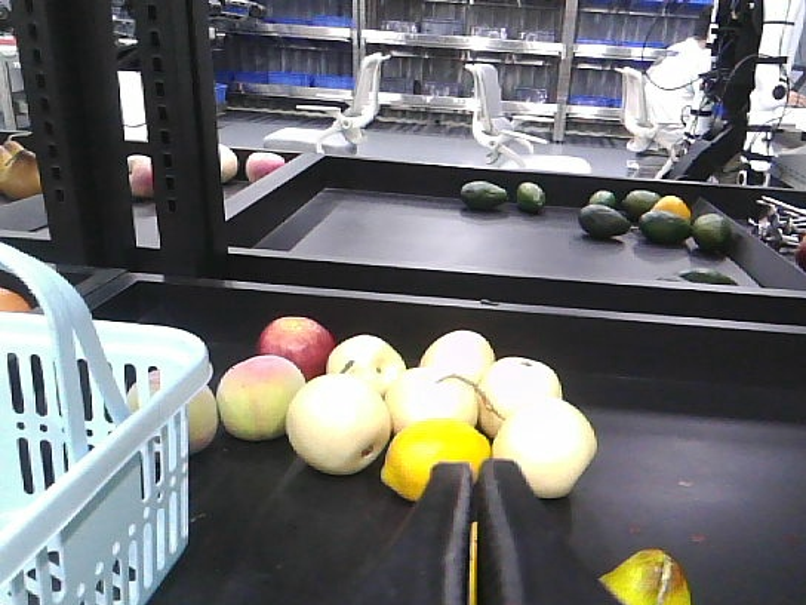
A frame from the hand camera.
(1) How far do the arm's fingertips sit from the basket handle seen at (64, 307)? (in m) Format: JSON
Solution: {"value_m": 0.285}
